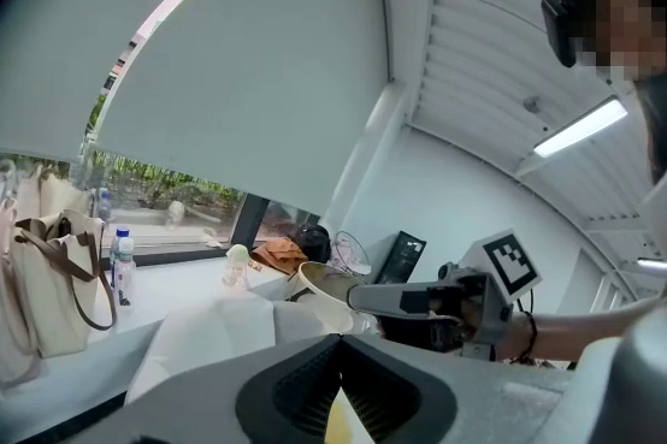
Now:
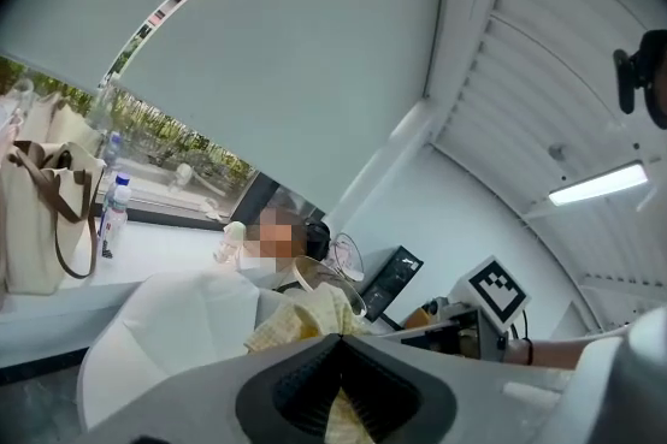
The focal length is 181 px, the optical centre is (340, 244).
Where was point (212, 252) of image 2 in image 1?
[220, 277]
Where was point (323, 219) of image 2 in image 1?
[319, 222]
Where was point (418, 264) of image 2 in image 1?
[421, 244]
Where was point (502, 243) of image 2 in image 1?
[499, 206]
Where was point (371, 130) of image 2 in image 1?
[345, 126]
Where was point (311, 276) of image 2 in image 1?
[320, 279]
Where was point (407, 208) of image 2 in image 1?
[399, 193]
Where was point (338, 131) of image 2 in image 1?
[313, 136]
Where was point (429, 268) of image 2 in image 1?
[433, 246]
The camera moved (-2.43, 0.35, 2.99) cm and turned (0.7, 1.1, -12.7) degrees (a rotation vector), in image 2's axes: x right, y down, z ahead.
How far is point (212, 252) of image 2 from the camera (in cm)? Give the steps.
Same point in image 1: (220, 277)
Lens distortion: too large to triangulate
Depth by eye ≈ 71.2 cm
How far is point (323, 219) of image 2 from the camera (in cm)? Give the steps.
Same point in image 1: (319, 222)
Lens distortion: small
Corrected for the turn = (319, 222) rotated by (-0.7, -1.1, 12.7) degrees = (321, 220)
Parallax in x = 321 - 323 = -2 px, too small to triangulate
Depth by eye ≈ 188.2 cm
